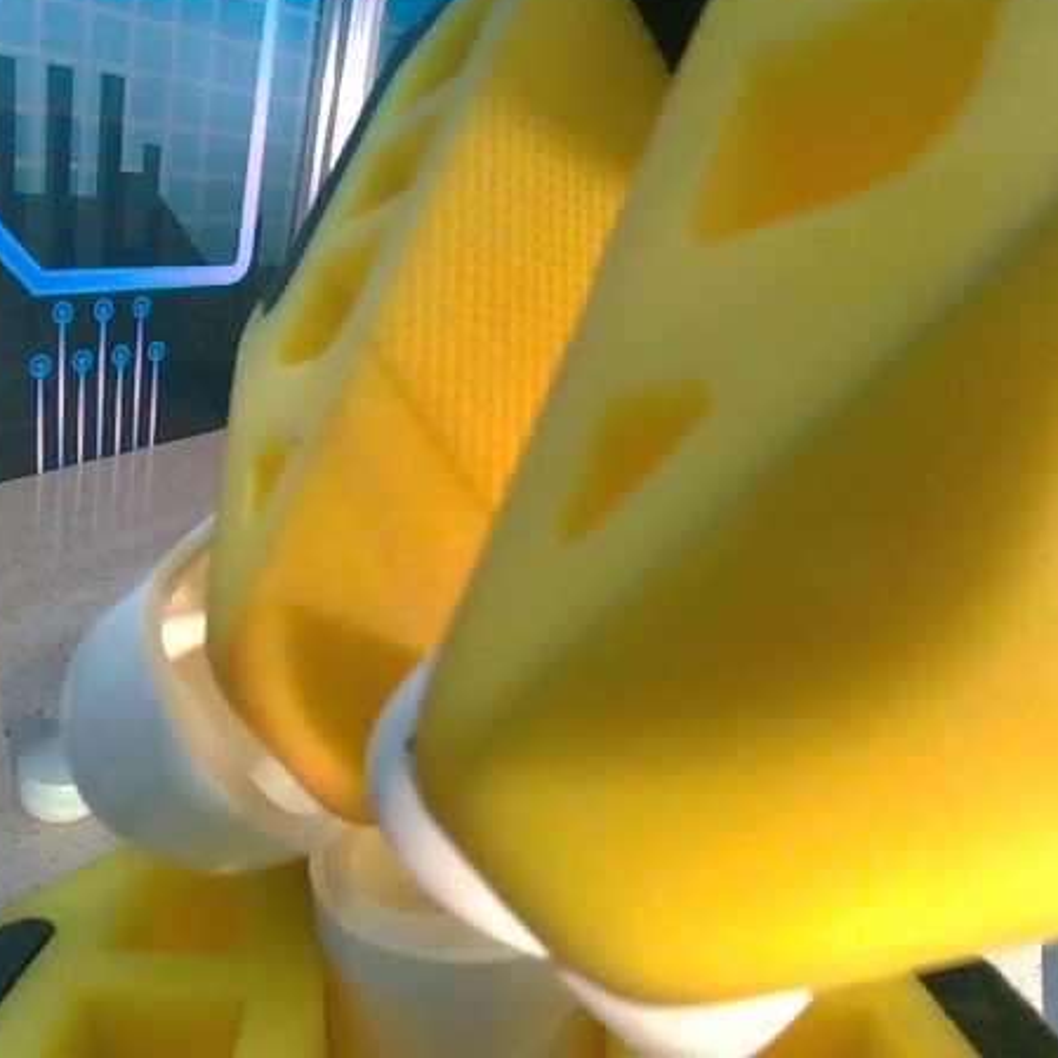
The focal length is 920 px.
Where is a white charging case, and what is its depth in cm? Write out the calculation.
Pixel: (161, 752)
Edge pixels: (116, 603), (240, 870)
Size in the image = sqrt((240 - 116)^2 + (870 - 603)^2) = 294 px
Actual size ≈ 1.8 cm
Depth = focal length * actual size / size in the image = 920 * 1.8 / 294 = 5.6 cm
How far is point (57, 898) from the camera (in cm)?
6.3
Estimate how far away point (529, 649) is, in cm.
3.0
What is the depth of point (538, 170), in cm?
6.0
